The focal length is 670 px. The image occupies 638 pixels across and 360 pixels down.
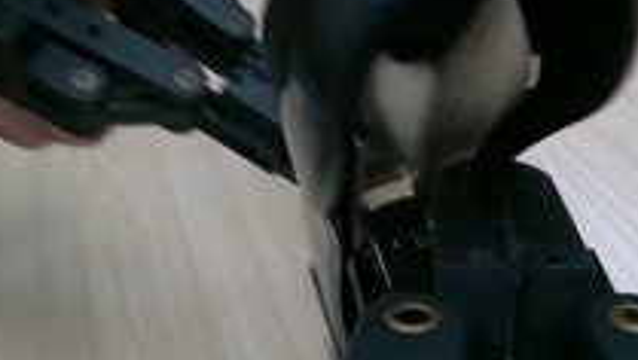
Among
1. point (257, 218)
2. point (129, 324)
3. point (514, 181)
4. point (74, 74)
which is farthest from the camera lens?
point (257, 218)

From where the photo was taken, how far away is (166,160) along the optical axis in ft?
1.265

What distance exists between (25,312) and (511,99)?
296 millimetres

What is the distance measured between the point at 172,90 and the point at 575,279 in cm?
11.8

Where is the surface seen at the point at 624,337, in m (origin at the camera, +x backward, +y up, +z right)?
(-0.065, -0.016, 0.032)

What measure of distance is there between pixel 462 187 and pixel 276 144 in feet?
0.279

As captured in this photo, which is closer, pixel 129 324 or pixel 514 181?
pixel 514 181

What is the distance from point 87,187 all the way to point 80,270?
0.183 ft

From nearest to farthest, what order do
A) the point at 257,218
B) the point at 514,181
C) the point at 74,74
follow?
the point at 514,181 → the point at 74,74 → the point at 257,218

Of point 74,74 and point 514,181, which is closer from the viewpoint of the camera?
point 514,181

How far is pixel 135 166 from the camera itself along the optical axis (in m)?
0.387

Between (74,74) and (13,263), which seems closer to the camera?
(74,74)

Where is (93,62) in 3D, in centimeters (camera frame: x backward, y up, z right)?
(-17.0, 2.8, -5.3)

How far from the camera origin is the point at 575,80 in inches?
3.49

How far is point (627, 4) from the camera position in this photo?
75mm

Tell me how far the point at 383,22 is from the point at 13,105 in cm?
14.6

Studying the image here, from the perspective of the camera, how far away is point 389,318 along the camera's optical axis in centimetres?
7.2

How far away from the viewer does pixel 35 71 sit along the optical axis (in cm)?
16.1

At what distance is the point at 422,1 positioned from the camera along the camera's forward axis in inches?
2.66

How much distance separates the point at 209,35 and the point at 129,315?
176mm

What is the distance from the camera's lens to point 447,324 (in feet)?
0.229

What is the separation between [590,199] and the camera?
0.306 meters

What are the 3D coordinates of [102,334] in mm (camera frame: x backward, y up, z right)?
(-318, -69, -95)
